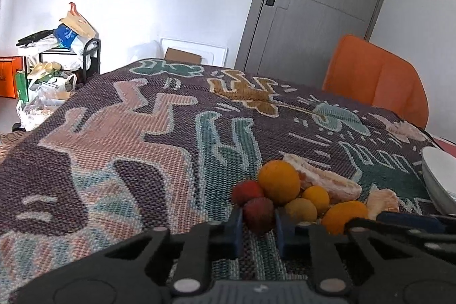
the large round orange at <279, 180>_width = 3 cm
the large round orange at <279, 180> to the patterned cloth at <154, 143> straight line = 12 cm
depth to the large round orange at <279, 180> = 19 cm
